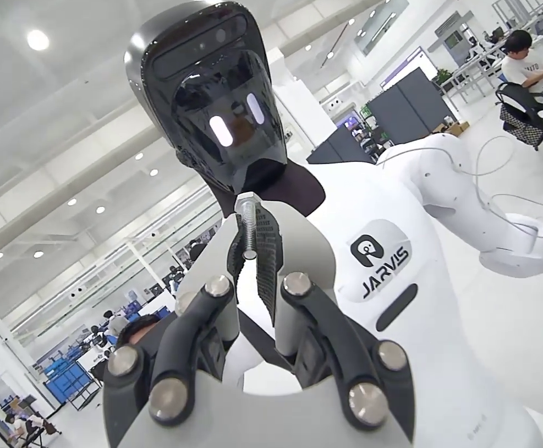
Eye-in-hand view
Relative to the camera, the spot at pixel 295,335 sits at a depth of 8.7 cm.
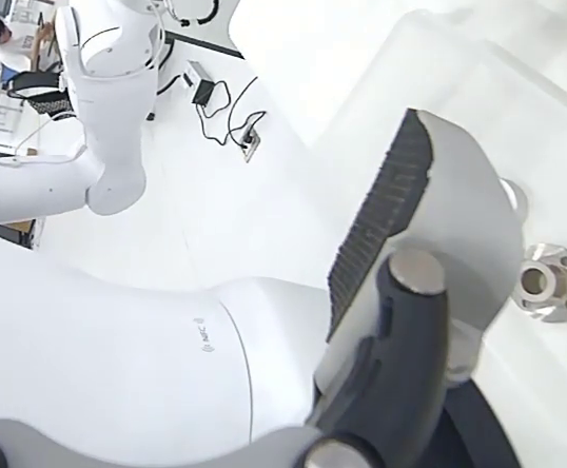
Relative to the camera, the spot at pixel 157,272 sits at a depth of 268.9 cm.
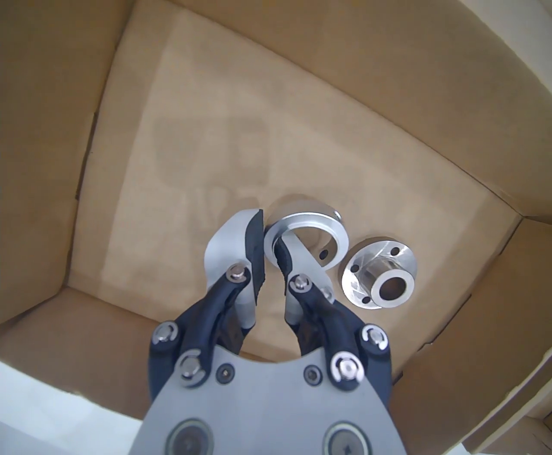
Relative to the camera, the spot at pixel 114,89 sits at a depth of 11.1 cm.
